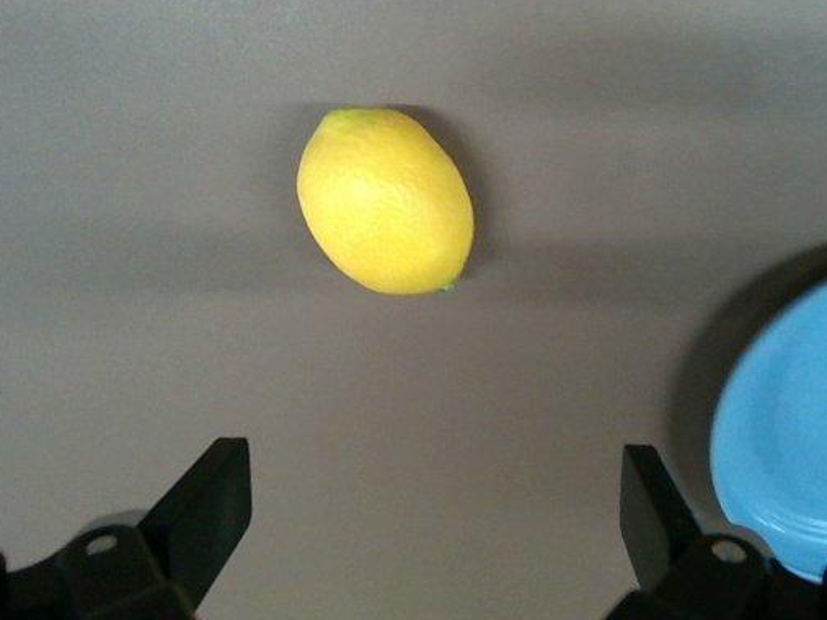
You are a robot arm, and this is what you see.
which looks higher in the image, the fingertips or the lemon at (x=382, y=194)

The lemon at (x=382, y=194).

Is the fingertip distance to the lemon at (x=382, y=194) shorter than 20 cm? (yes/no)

Yes.

